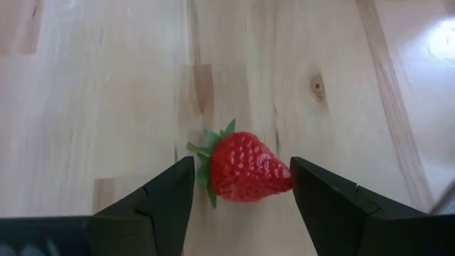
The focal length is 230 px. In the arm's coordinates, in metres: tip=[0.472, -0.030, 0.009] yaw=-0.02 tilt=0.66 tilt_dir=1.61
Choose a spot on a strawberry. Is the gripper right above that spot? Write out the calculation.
Strawberry: pixel (244, 174)
Where the gripper would land: (248, 166)
Error right in the image: about -0.002 m
Error up in the image: about -0.004 m
Image right, in the arm's axes = (cos(yaw), sin(yaw)) = (cos(-0.02), sin(-0.02)) = (1.000, -0.020)
Image up, in the arm's axes = (-sin(yaw), cos(yaw)) = (0.020, 1.000)
Move = error right * image right + error up * image up = -0.002 * (1.000, -0.020) + (-0.004) * (0.020, 1.000) = (-0.002, -0.004) m
Goal = tip + move = (0.472, -0.030) + (-0.002, -0.004) = (0.470, -0.034) m
Distance to move = sqrt((-0.002)^2 + (-0.004)^2) = 0.004 m
Lined up (within 0.02 m)? 0.004 < 0.02, so yes
